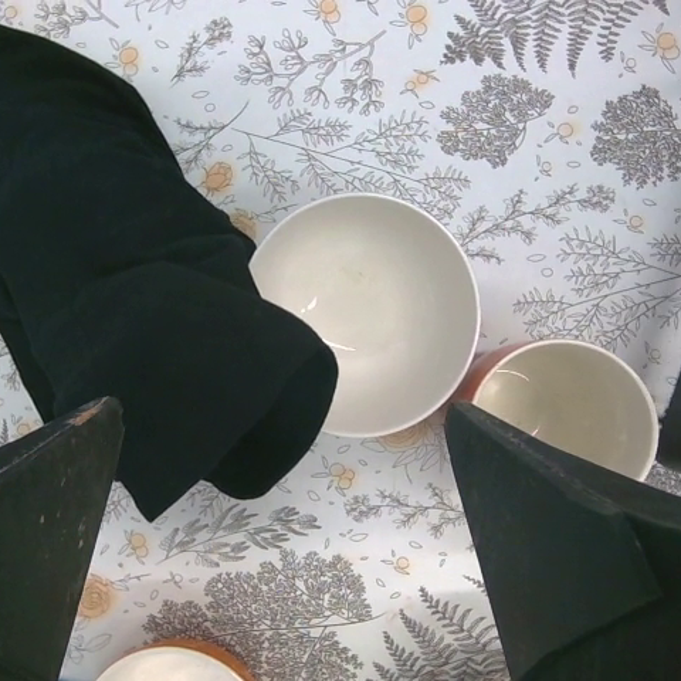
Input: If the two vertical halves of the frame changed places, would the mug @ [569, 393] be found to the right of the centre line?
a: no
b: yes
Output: a: no
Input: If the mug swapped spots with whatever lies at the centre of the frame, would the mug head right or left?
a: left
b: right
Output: a: left
